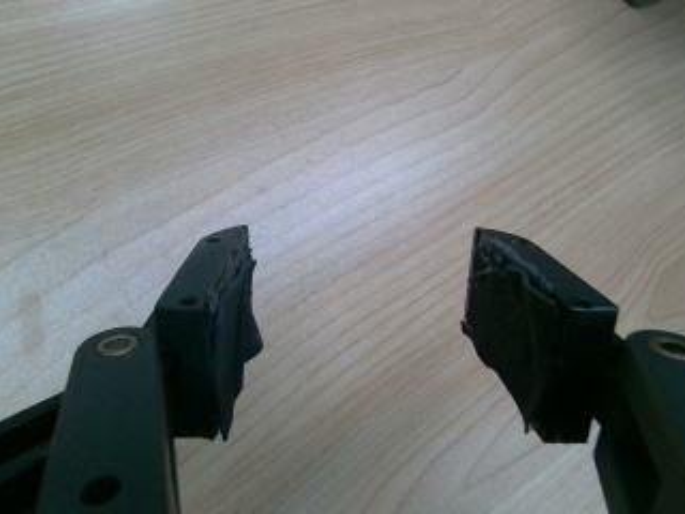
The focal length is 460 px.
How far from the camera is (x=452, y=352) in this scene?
0.528 ft

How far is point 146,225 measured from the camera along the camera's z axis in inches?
5.47

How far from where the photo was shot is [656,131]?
0.23 metres

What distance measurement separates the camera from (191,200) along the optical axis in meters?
0.15

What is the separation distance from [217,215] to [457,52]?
13.2cm

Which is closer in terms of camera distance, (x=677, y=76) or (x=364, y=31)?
(x=364, y=31)

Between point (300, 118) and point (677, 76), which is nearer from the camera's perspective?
point (300, 118)

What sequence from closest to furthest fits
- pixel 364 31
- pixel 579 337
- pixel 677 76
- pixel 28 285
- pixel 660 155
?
1. pixel 579 337
2. pixel 28 285
3. pixel 364 31
4. pixel 660 155
5. pixel 677 76

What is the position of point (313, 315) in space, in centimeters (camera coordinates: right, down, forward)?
(-1.0, 1.9, 14.8)

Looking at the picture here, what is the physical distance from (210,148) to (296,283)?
5.4 cm

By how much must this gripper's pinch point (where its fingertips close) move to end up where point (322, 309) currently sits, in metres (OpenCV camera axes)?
(-0.010, 0.011, 0.037)

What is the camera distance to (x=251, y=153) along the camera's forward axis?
0.16 m

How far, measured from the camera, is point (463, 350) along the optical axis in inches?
6.41

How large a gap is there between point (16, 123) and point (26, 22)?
1.51 inches

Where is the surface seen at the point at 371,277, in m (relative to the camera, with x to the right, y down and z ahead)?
(0.010, 0.007, 0.159)

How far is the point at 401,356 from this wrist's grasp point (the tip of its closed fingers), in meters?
0.05

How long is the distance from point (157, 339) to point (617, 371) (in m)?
0.07

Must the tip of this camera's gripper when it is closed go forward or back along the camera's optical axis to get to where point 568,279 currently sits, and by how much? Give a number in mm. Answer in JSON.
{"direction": "back", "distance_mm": 34}

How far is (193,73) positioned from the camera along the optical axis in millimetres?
160

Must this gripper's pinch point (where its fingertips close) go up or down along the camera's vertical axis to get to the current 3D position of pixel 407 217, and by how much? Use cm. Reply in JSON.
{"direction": "up", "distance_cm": 2.1}

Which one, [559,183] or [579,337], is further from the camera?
[559,183]

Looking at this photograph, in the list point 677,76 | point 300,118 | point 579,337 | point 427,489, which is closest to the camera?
point 579,337

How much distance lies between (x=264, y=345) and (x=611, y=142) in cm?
18.7

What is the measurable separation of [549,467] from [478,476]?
2.8 cm

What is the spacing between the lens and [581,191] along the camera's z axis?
20.5 centimetres

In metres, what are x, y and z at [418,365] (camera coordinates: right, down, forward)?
(0.025, 0.036, 0.155)

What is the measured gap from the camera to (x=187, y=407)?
75mm
